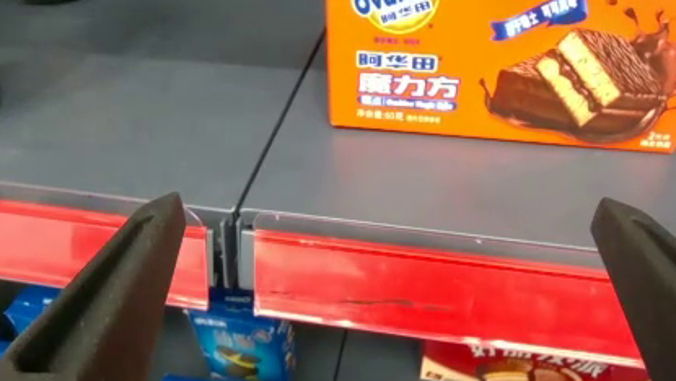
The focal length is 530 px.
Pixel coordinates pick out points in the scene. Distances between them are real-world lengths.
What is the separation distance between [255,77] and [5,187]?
151 millimetres

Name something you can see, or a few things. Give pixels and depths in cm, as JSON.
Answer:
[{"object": "orange box", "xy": [553, 34], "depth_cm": 25.0}]

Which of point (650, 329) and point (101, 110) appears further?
point (101, 110)

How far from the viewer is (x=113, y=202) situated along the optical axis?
0.26m

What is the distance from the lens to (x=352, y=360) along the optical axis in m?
0.66

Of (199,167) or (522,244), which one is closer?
(522,244)

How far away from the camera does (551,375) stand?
58.5 centimetres

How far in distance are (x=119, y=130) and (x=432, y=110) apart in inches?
6.71

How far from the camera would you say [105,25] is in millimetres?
399

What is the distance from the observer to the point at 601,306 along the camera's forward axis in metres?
0.22

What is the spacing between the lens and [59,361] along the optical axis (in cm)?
7.5

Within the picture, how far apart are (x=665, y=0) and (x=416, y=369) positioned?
0.52 metres

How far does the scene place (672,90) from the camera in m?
0.26

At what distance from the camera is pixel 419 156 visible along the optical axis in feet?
0.91

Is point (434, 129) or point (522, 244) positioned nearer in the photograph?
point (522, 244)

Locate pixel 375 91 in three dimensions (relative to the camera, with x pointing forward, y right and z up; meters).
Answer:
(0.278, 0.019, 0.050)

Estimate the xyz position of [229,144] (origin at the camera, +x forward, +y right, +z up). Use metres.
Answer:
(0.287, -0.058, 0.024)
